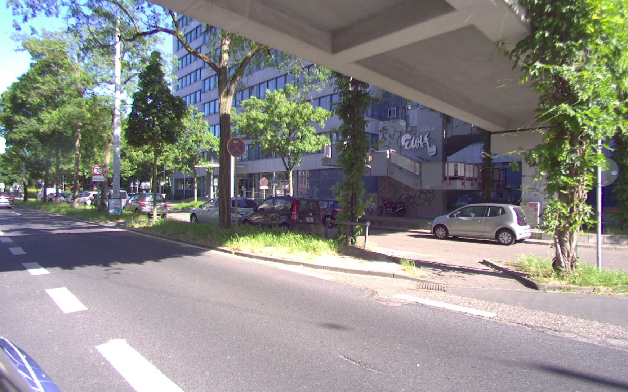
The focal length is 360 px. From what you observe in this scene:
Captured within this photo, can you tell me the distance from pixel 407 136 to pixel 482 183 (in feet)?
17.8

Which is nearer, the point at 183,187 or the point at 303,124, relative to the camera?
the point at 303,124

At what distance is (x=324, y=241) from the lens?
378 inches

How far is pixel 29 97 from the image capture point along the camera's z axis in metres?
27.0

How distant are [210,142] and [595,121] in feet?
114

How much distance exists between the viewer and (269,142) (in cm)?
3130

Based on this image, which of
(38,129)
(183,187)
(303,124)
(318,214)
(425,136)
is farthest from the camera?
(183,187)

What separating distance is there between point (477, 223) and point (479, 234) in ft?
1.37

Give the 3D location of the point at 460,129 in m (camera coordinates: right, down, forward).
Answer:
(8.22, -3.61, 20.12)

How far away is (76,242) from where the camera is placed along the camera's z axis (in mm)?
11374

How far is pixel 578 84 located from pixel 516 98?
24.5 feet

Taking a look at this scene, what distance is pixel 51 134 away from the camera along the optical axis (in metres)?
29.0

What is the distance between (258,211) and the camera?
523 inches

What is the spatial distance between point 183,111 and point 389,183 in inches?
510

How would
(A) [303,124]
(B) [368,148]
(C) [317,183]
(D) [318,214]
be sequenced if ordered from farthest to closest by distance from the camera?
(C) [317,183], (A) [303,124], (D) [318,214], (B) [368,148]

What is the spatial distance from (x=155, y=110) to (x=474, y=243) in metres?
14.1

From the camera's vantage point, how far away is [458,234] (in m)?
14.0

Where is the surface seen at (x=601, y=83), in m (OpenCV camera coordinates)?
(5.14, -1.96, 6.39)

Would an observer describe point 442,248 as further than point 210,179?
No

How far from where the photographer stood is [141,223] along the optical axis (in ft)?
53.0

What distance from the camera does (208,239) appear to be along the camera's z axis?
10.9m

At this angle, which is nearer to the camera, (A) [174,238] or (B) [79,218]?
(A) [174,238]

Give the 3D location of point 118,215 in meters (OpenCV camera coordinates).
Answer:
(-10.56, 1.00, 19.42)
